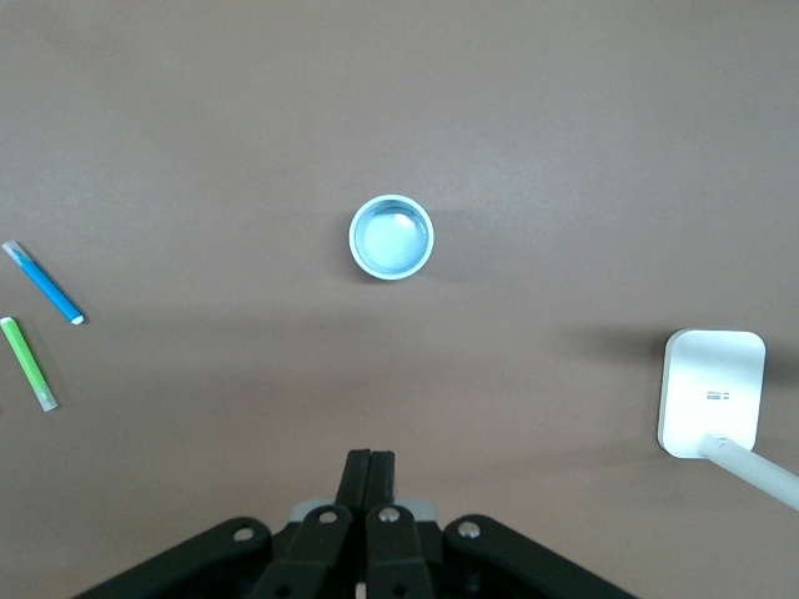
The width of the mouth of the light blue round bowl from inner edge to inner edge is 8 cm.
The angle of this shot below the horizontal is 83 degrees.
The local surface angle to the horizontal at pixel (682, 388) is 1 degree.
